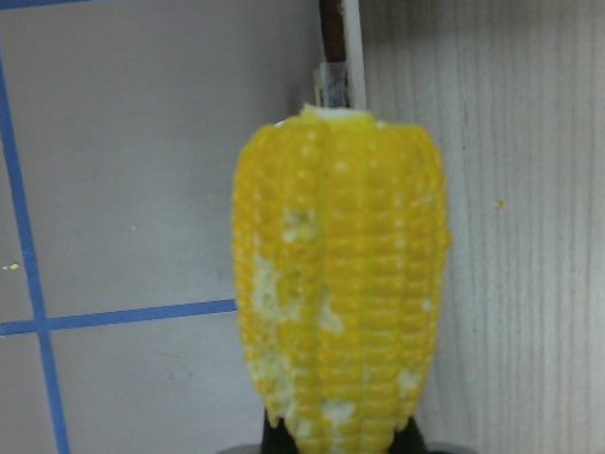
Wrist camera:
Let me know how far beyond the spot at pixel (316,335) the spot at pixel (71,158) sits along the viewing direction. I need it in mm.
298mm
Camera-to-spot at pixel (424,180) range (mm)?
117mm
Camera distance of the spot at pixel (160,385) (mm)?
453mm
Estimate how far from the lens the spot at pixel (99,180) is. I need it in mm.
418mm
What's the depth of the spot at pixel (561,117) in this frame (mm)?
303mm
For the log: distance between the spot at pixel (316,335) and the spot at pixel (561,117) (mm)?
246mm
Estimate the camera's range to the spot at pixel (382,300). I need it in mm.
115mm
